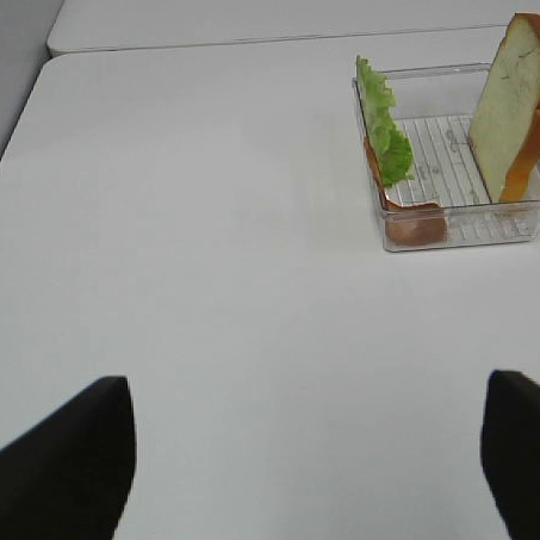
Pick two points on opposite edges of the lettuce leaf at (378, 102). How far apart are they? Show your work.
Actual span ~ 11.0 cm
Endpoints: (366, 60), (400, 179)
Span in the image = sqrt((400 - 366)**2 + (179 - 60)**2) = 124 px
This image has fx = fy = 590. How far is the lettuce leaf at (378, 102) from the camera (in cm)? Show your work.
Distance from the camera = focal length * actual span / span in the image = 590 * 11.0 / 124 = 52.3 cm
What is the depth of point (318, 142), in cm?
56.7
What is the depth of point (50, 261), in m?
0.478
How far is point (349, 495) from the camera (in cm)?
34.9
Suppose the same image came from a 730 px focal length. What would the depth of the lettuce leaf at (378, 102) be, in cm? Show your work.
Distance from the camera = focal length * actual span / span in the image = 730 * 11.0 / 124 = 64.8 cm
